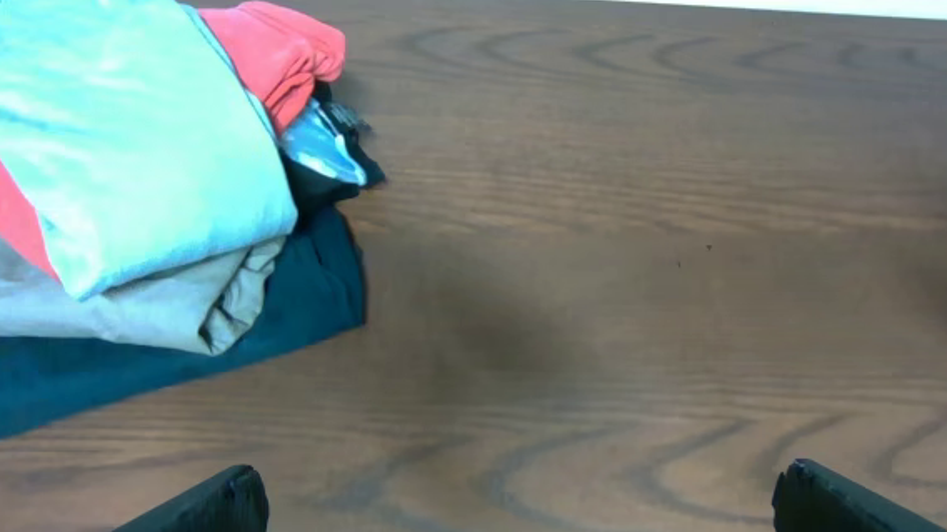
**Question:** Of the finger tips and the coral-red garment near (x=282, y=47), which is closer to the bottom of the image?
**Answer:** The finger tips.

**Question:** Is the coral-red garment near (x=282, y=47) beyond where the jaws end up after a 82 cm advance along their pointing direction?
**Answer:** No.

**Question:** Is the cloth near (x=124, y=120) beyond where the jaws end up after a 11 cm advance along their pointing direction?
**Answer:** Yes.

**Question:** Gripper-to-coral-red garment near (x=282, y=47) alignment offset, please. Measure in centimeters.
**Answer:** 17.9 to the left, 6.4 up

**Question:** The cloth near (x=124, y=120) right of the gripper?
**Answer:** No.

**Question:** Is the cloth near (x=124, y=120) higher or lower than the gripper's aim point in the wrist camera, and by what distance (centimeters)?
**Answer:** 2.7 up

